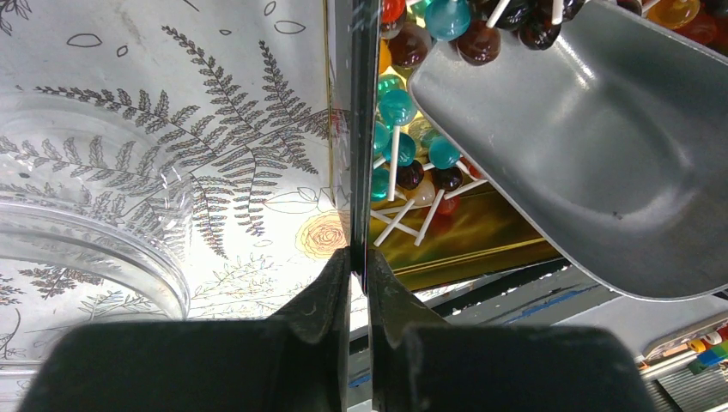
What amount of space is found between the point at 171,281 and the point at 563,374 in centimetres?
19.7

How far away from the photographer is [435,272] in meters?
0.16

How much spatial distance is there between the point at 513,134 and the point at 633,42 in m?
0.05

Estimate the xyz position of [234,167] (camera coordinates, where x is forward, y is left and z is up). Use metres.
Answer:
(0.152, 0.054, 0.017)

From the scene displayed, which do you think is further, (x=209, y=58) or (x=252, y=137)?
(x=252, y=137)

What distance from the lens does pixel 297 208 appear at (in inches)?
7.01

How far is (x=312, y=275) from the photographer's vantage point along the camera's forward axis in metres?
0.22

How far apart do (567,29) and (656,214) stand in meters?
0.08

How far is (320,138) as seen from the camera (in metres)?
0.15

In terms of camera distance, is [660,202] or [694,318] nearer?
[660,202]

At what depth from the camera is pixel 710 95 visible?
0.13 metres

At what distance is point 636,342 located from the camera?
593mm

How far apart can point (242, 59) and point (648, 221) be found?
172 millimetres

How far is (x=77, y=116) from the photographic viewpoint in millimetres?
121

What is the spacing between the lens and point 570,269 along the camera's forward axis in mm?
321

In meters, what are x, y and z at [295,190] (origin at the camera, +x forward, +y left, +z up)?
(0.170, 0.032, 0.009)

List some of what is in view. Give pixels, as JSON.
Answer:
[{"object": "clear plastic container", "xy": [86, 249]}]
